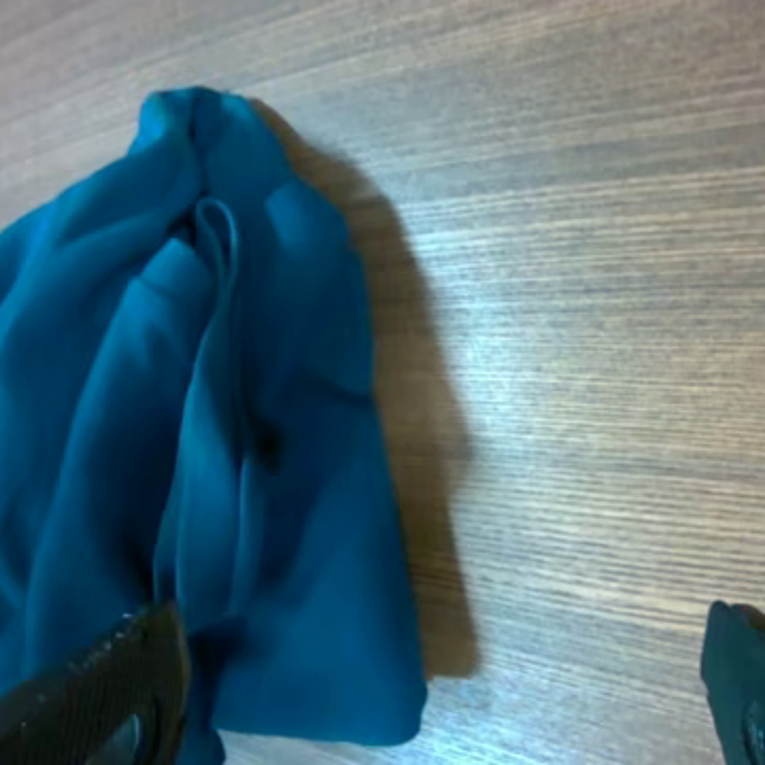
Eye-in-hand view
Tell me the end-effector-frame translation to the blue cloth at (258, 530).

2.8 inches left; 3.0 inches down; 4.9 inches forward

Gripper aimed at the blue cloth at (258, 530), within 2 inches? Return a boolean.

False

